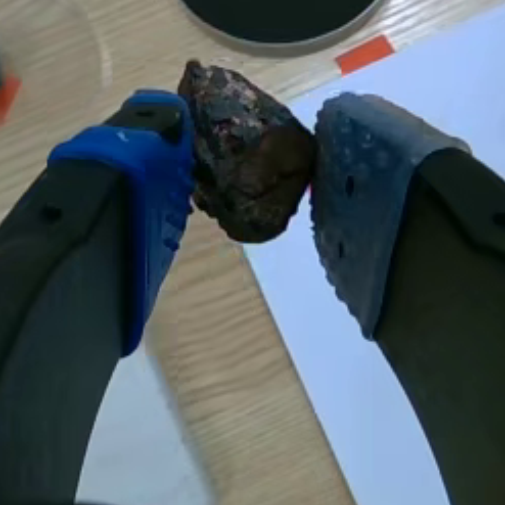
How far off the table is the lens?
27.4 centimetres.
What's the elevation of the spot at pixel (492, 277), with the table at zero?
17.4 centimetres.
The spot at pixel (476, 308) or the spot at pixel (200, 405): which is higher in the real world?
The spot at pixel (476, 308).
